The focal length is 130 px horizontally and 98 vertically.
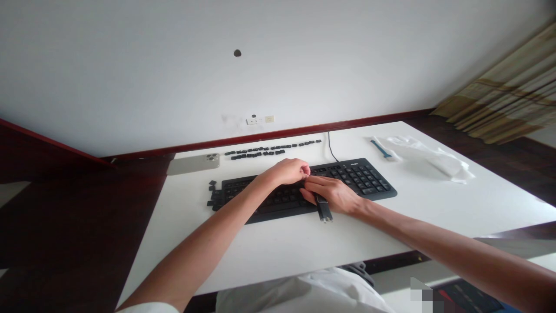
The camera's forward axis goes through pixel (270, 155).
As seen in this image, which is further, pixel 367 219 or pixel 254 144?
pixel 254 144

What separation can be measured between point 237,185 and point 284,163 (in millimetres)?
162

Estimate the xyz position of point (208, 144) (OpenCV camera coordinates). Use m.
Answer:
(-0.658, -0.155, 1.419)

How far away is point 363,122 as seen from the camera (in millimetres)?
1548

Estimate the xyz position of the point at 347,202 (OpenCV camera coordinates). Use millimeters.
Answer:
(153, 123, 268)

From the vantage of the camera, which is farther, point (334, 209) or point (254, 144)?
point (254, 144)

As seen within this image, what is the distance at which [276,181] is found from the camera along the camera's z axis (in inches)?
10.33

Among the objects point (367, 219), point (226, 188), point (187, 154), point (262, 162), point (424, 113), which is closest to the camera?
point (367, 219)

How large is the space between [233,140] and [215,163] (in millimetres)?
1017

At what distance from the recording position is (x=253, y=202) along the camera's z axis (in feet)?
0.814

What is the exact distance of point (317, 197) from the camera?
0.276m

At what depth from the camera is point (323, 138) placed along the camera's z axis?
49.4 cm

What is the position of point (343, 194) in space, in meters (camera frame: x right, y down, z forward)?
(0.147, 0.102, 0.269)

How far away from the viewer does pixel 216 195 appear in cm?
35.3

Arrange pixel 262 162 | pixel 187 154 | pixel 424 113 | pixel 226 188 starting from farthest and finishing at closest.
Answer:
pixel 424 113 → pixel 187 154 → pixel 262 162 → pixel 226 188

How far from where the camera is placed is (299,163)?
31.9 centimetres

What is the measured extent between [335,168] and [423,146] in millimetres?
314

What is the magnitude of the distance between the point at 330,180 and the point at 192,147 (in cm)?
148.9

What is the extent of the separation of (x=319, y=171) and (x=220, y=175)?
29.4 cm

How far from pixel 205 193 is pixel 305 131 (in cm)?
131.3

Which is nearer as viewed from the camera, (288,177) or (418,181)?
(288,177)

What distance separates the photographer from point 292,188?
13.37 inches

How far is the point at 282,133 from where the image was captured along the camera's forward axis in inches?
56.31
